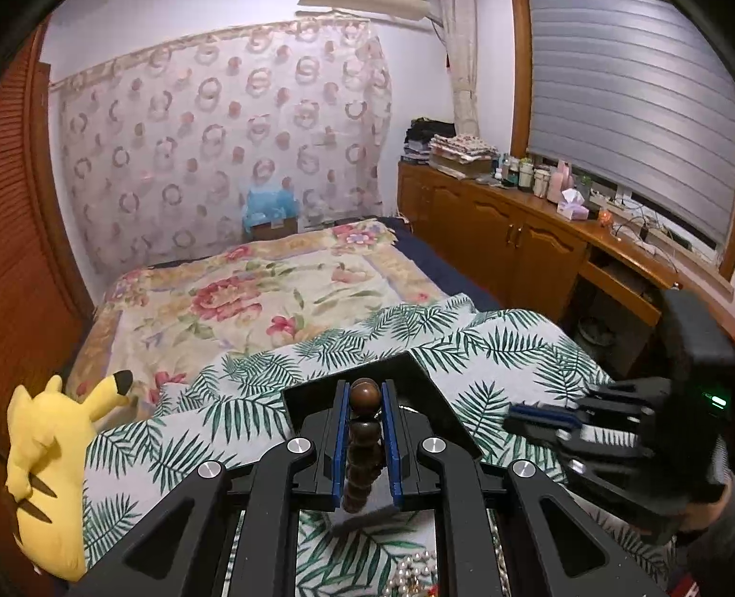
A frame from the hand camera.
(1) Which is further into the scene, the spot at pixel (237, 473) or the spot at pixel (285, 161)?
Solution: The spot at pixel (285, 161)
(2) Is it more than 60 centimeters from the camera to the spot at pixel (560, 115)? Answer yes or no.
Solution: Yes
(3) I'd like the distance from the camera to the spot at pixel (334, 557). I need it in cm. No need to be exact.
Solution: 16 centimeters
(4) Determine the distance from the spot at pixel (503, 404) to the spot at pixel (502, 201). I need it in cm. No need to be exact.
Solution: 133 centimeters
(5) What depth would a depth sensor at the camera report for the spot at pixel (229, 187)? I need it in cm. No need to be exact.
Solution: 166 centimeters
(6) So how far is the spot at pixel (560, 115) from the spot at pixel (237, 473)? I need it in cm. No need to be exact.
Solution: 198 centimeters
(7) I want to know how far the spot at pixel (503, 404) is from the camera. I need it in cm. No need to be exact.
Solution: 29 centimeters
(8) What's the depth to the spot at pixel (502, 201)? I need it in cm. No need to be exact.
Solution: 133 centimeters
